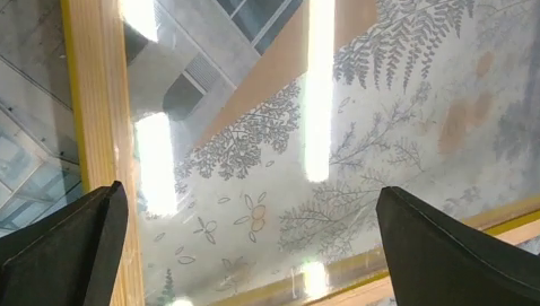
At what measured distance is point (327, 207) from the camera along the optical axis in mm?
311

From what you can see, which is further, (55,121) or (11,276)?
(55,121)

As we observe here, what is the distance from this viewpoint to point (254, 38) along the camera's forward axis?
225 millimetres

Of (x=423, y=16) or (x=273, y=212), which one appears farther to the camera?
(x=423, y=16)

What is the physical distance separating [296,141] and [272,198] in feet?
0.113

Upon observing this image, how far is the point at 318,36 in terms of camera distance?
250mm

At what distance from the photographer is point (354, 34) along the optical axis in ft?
0.878

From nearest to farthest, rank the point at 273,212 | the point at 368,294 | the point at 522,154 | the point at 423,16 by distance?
the point at 273,212
the point at 423,16
the point at 368,294
the point at 522,154

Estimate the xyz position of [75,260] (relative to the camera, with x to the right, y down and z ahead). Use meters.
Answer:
(-0.043, 0.024, 0.107)

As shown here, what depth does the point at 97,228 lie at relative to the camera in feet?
0.398

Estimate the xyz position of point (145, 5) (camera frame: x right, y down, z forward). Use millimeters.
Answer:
(-49, -58, 186)

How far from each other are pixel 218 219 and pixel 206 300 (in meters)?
0.049

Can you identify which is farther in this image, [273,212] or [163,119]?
[273,212]

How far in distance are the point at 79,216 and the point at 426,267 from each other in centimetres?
8.0

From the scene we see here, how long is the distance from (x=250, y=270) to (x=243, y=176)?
2.42 inches

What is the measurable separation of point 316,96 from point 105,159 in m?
0.131

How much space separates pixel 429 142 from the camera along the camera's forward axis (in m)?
0.368

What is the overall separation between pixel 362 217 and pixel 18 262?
279mm

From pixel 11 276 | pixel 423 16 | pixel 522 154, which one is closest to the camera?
pixel 11 276

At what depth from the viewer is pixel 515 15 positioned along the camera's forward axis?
0.395 meters

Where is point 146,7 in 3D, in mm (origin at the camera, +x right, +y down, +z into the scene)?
(-49, -57, 187)

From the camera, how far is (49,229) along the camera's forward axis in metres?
0.102

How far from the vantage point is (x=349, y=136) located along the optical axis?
0.995 ft
